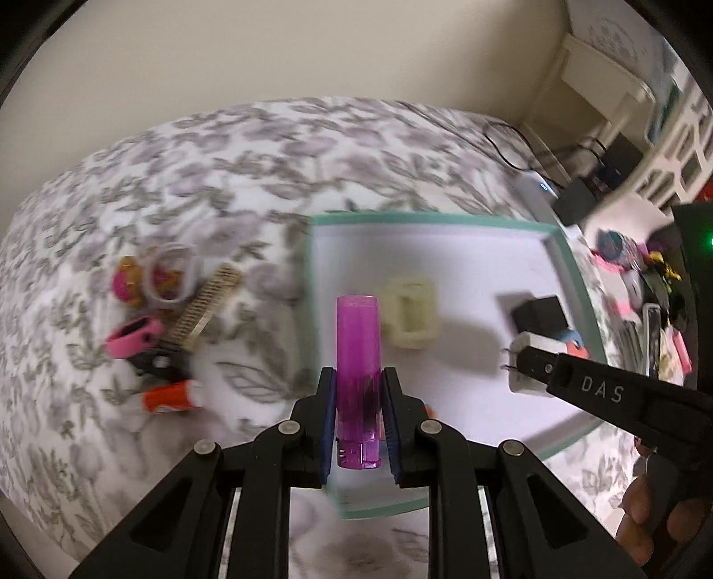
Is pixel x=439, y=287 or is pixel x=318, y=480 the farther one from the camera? pixel x=439, y=287
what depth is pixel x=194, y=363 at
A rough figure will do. around 0.19 m
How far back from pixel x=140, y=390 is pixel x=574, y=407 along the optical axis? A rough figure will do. around 0.03 m
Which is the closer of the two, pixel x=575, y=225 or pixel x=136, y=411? pixel x=136, y=411
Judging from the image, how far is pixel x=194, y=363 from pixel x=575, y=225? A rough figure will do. around 0.45 m
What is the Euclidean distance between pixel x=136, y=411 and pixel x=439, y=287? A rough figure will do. around 0.29 m
